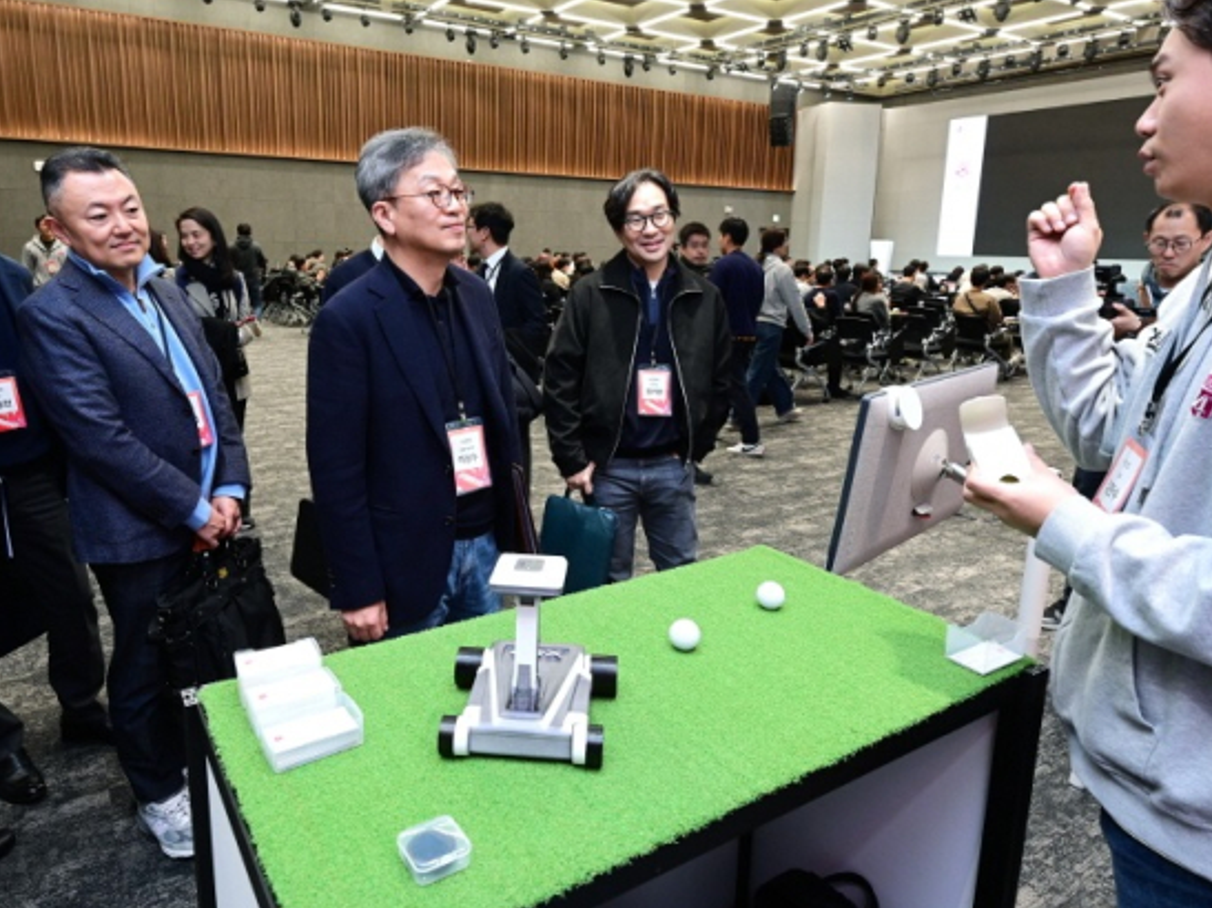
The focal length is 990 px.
Q1. Tell me how far it is between the lanyard at pixel (1190,344) and the small robot with wheels at pixel (528,681). Give it in inches.
A1. roughly 36.6 inches

Q2. For this image, determine the depth of pixel (1115,585). Give it in inches.
A2. roughly 43.8 inches

Q3. Now find how far pixel (1204,105) is from pixel (1115,585). Give it in inches.
A3. roughly 21.8 inches

